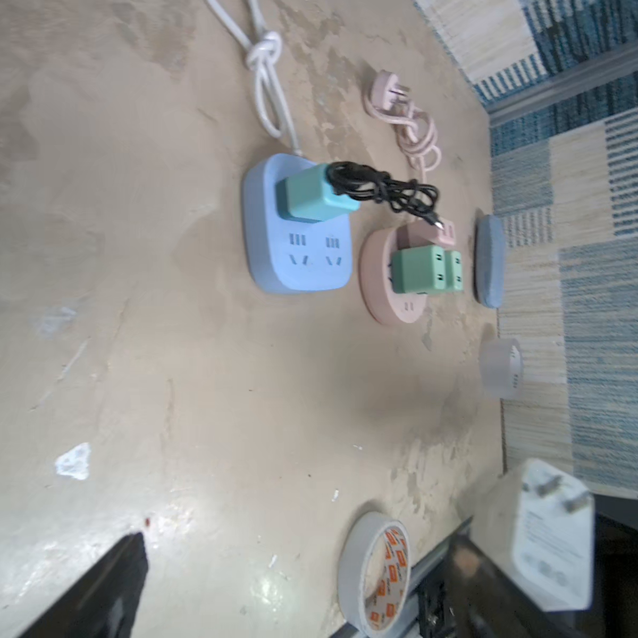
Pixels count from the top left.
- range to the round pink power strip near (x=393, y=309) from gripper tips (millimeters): 295
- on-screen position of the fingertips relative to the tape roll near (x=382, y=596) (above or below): above
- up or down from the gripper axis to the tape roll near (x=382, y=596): down
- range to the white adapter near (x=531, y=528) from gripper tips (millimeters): 135
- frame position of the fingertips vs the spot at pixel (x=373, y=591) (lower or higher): higher
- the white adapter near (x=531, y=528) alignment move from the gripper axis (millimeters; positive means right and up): [109, -69]
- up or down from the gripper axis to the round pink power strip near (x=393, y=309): down
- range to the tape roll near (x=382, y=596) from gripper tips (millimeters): 356
